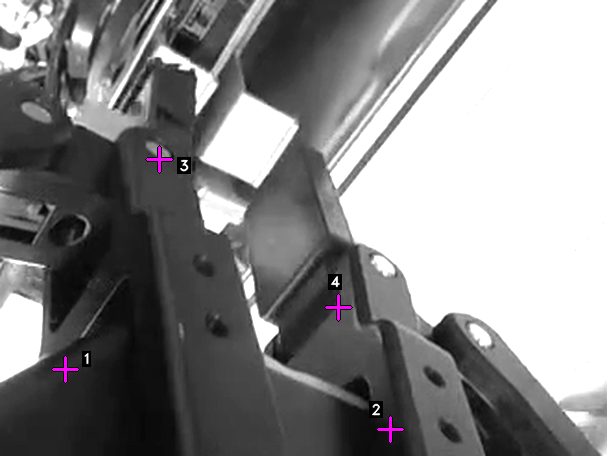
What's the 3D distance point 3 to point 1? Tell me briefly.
The distance is about 4.3 centimeters.

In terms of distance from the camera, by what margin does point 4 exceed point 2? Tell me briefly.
Just about 2.9 centimeters.

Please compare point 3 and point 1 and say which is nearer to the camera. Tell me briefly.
Point 1 is the nearer one.

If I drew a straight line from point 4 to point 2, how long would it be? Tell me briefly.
~3.2 centimeters

